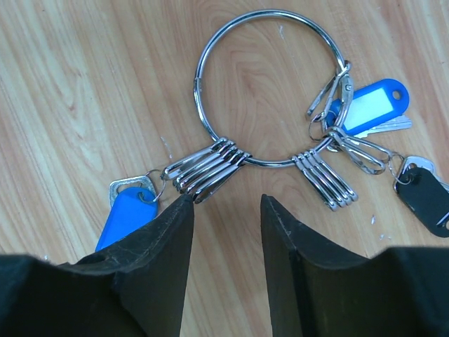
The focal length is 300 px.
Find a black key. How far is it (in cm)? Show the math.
Pixel: (436, 208)
Opposite edges: (415, 215), (445, 188)
Size in the image = √((445 - 415)² + (215 - 188)²) = 40 px
True size ≈ 2.3 cm
Distance = focal length × true size / size in the image = 300 × 2.3 / 40 = 17.2 cm
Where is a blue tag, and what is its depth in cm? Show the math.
Pixel: (380, 100)
Opposite edges: (365, 87), (381, 123)
Size in the image = √((381 - 365)² + (123 - 87)²) = 39 px
True size ≈ 2.2 cm
Distance = focal length × true size / size in the image = 300 × 2.2 / 39 = 16.9 cm
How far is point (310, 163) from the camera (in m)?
0.161
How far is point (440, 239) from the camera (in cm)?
17.4
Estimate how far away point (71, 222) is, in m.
0.156
